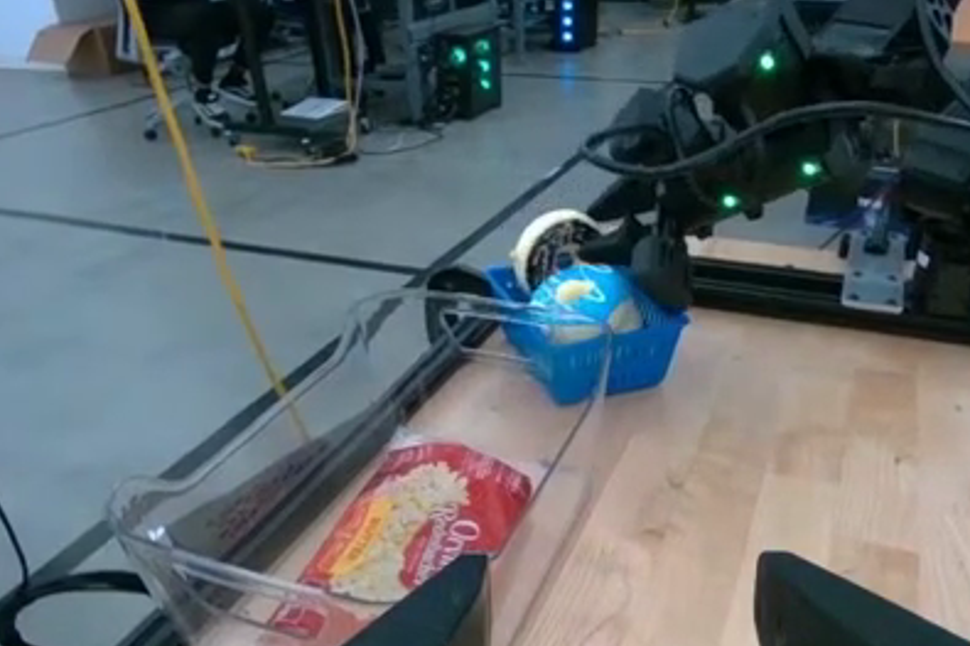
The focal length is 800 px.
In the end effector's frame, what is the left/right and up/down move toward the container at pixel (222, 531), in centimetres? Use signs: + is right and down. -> (-19.1, 14.2)
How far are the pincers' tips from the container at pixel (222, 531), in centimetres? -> 38.2
